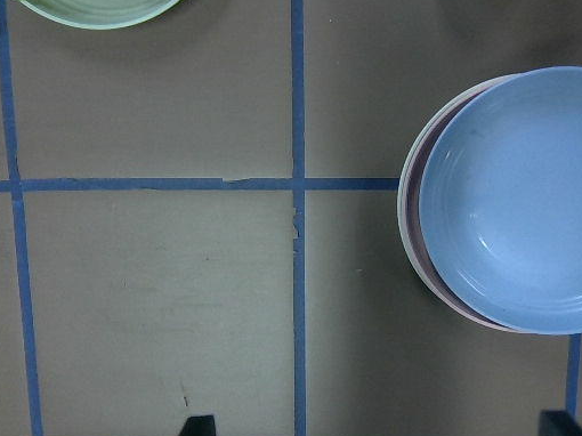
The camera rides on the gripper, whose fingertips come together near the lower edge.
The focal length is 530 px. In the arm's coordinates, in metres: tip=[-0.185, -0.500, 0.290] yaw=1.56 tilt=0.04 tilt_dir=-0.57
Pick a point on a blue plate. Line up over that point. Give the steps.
Blue plate: pixel (556, 199)
Where the gripper would land: (355, 251)
Gap right in the picture: about 0.166 m
Gap up in the picture: about 0.045 m
Picture right, in the arm's axes = (cos(yaw), sin(yaw)) = (cos(1.56), sin(1.56)) = (0.011, 1.000)
Picture up, in the arm's axes = (-sin(yaw), cos(yaw)) = (-1.000, 0.011)
Move = gap right * picture right + gap up * picture up = 0.166 * (0.011, 1.000) + 0.045 * (-1.000, 0.011) = (-0.043, 0.166) m
Target = tip + move = (-0.185, -0.500) + (-0.043, 0.166) = (-0.228, -0.334) m
Length of the move = sqrt((-0.043)^2 + 0.166^2) = 0.171 m
Already lined up (within 0.02 m)? 0.171 >= 0.02, so no
